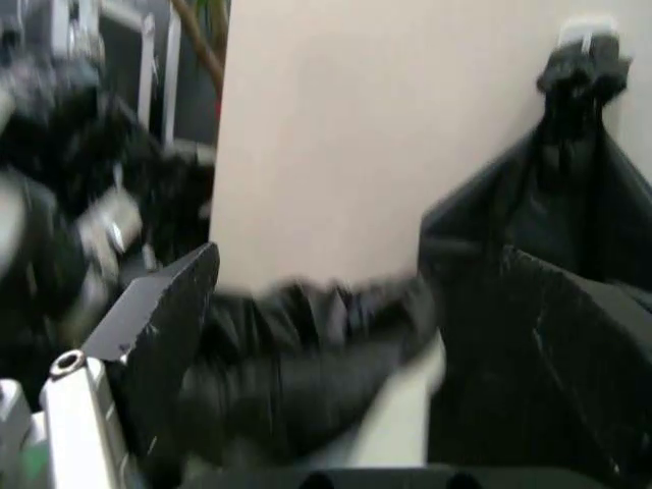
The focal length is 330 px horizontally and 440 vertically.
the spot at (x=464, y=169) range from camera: 45 cm.
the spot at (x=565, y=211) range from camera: 38 cm.
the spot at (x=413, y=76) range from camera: 48 cm.
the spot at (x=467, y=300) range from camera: 41 cm.
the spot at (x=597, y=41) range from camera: 34 cm.
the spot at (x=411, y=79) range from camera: 49 cm.
